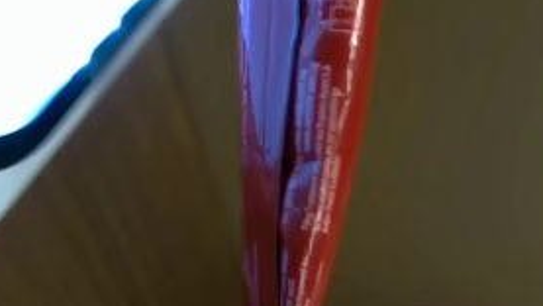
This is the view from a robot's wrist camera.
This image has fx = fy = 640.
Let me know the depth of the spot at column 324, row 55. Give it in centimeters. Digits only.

9.0

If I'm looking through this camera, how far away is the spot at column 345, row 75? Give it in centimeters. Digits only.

9.0

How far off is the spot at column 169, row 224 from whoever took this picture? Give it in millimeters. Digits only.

356

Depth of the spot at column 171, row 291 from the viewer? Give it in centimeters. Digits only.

37.8

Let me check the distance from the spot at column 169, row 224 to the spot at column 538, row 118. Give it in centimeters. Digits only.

19.9

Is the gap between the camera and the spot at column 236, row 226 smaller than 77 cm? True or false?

true

